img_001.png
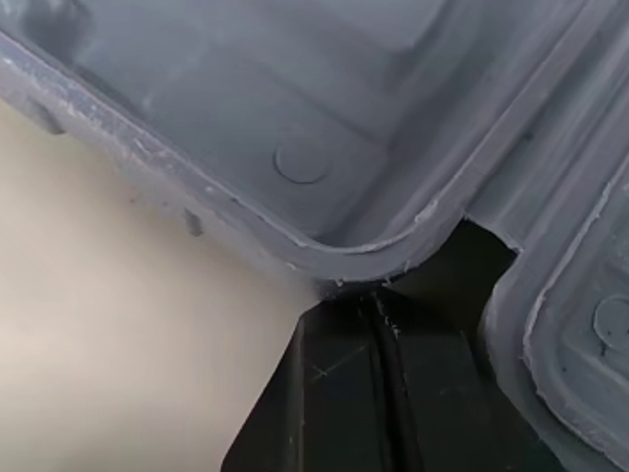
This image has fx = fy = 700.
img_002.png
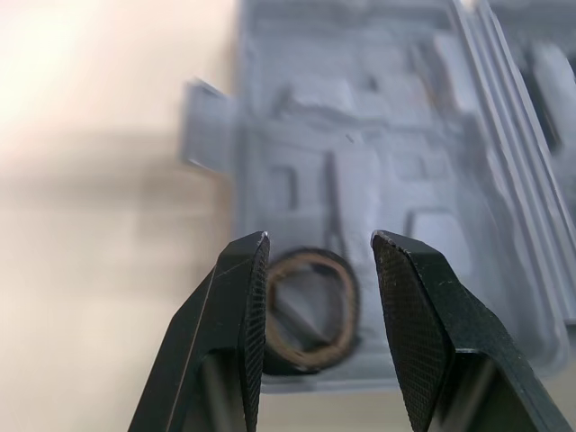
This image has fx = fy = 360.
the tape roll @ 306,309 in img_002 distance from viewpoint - 13.1 centimetres
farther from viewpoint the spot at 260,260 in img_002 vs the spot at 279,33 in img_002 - the spot at 279,33 in img_002
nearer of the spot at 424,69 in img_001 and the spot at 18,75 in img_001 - the spot at 18,75 in img_001
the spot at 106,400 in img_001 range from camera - 10.0 centimetres
